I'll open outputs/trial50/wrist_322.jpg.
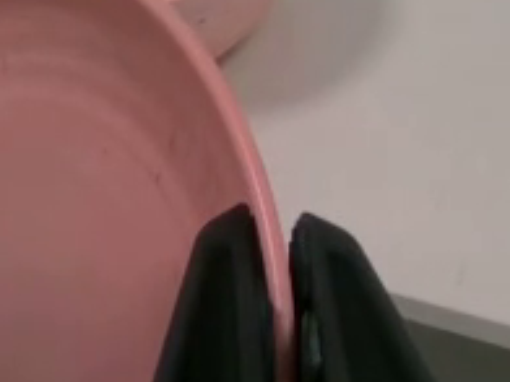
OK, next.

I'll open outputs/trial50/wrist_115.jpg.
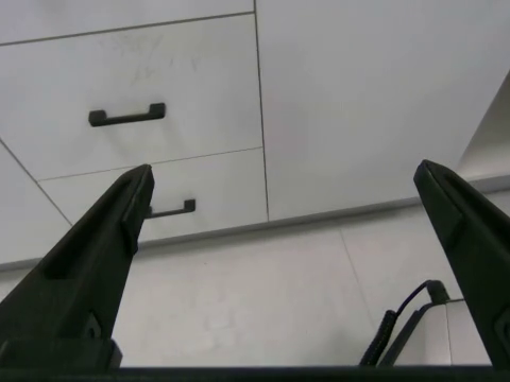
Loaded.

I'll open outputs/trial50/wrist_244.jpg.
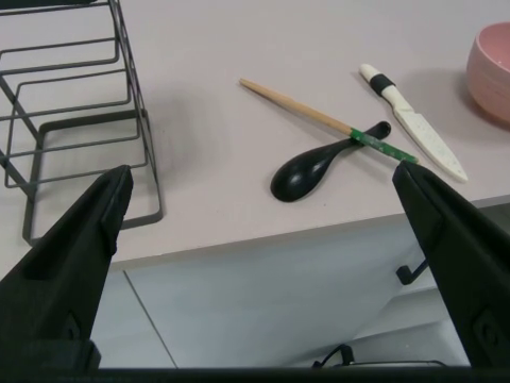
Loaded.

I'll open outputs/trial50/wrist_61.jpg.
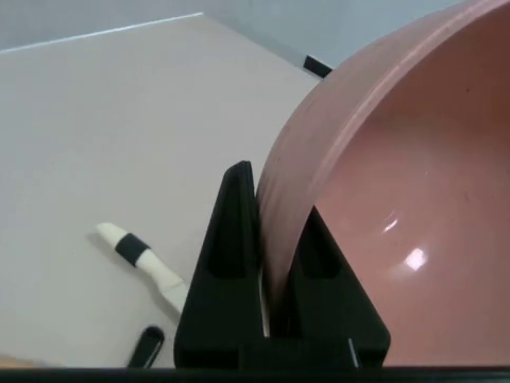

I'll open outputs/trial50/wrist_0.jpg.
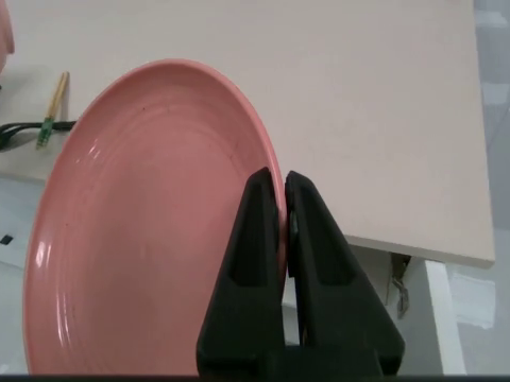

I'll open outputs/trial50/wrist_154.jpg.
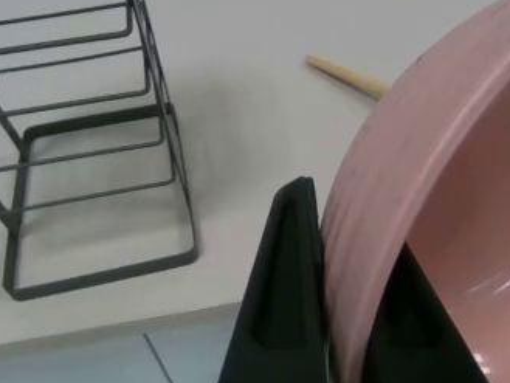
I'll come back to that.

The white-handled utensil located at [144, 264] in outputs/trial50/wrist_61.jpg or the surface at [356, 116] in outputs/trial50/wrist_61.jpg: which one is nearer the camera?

the surface at [356, 116] in outputs/trial50/wrist_61.jpg

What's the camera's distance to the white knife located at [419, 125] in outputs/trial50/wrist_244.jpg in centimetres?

39.7cm

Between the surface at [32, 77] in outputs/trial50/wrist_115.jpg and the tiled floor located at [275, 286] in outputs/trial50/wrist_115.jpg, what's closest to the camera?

the surface at [32, 77] in outputs/trial50/wrist_115.jpg

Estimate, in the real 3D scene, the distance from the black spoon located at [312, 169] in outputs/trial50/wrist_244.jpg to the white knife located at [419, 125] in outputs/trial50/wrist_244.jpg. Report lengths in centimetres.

15.9cm

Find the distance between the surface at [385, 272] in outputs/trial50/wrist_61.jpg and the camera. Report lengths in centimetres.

15.8cm

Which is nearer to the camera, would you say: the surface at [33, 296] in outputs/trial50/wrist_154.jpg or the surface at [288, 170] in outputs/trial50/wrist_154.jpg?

the surface at [33, 296] in outputs/trial50/wrist_154.jpg

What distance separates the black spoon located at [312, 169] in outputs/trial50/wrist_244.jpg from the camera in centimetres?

32.4cm

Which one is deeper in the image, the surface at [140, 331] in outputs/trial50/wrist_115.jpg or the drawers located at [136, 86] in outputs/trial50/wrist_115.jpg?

the surface at [140, 331] in outputs/trial50/wrist_115.jpg

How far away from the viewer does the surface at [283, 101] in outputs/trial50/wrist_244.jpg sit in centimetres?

41.6cm

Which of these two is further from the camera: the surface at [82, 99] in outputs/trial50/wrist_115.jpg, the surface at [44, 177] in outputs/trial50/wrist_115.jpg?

the surface at [44, 177] in outputs/trial50/wrist_115.jpg

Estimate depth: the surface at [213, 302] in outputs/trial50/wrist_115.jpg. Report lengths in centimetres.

73.6cm

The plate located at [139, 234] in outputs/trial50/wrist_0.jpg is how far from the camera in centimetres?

17.9cm

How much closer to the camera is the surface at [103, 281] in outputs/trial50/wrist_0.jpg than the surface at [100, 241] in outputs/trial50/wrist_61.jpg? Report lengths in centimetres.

15.8cm

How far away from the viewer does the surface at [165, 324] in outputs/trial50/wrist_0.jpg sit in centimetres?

15.7cm

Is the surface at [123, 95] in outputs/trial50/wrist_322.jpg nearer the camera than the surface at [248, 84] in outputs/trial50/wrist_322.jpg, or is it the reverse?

the surface at [123, 95] in outputs/trial50/wrist_322.jpg

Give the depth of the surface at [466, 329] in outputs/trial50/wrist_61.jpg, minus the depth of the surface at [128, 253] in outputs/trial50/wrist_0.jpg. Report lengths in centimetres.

-2.8cm

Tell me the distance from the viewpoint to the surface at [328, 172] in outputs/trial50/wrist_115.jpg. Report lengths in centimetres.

64.3cm

